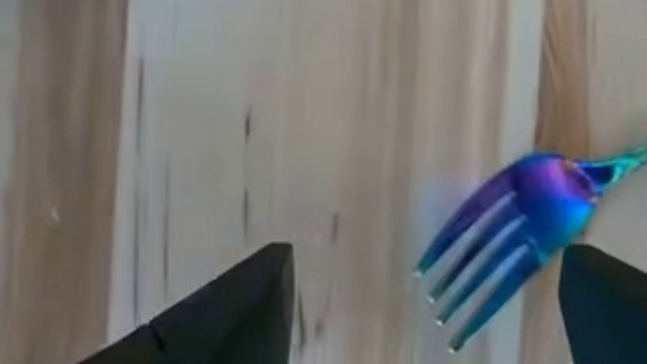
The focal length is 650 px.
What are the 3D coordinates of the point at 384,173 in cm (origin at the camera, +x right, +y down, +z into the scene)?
(1.3, -0.2, 13.8)

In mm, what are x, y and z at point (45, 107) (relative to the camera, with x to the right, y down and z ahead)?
(-51, -14, 124)

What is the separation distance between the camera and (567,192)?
0.141 meters

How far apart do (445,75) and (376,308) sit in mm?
53

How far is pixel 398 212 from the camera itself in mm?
140

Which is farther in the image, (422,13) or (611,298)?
(422,13)

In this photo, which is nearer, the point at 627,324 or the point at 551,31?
the point at 627,324

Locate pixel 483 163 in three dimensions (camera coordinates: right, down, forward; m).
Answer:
(0.036, -0.004, 0.143)

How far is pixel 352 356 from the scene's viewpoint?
14.0 centimetres

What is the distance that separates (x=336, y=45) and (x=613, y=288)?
0.075 meters

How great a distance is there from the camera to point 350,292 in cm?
13.9

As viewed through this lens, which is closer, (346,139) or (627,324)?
(627,324)

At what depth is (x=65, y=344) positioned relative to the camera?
0.127 metres

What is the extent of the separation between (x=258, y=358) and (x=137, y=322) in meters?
0.053

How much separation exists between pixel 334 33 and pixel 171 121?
0.037 m

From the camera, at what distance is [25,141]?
12.3 cm

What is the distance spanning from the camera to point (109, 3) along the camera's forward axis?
125 millimetres

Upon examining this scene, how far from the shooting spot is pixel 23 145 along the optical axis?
4.85 inches

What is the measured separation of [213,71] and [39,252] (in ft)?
0.153

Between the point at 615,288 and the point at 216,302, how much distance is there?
0.172 ft

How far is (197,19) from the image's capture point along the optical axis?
0.421ft
